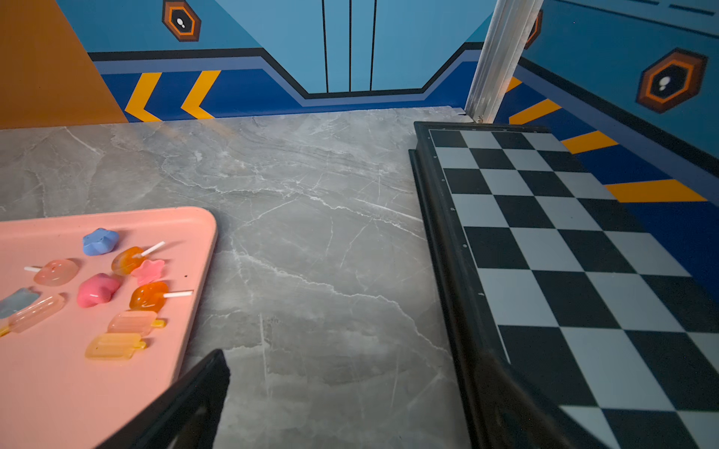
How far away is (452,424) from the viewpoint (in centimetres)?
14.3

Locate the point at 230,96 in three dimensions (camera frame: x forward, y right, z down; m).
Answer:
(0.400, -0.192, -0.181)

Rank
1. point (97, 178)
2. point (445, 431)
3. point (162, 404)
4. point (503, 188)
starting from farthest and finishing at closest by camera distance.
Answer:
point (97, 178)
point (503, 188)
point (445, 431)
point (162, 404)

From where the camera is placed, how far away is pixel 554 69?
12.58 inches

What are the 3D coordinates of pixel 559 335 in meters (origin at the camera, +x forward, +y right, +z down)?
(0.139, 0.115, 0.060)

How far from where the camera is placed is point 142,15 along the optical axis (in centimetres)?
32.3

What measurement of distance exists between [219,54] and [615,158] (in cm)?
50.1

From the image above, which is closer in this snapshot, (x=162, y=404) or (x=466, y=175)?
(x=162, y=404)

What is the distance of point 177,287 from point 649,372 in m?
0.291

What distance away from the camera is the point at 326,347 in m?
0.170

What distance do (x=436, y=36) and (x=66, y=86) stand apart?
21.51 inches

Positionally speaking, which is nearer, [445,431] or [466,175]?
[445,431]

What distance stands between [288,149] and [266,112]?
5.43 inches

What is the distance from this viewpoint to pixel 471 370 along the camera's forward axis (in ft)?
0.477

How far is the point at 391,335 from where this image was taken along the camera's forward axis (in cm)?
17.5

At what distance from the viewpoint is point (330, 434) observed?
13.9 centimetres

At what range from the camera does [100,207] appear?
25.6 cm
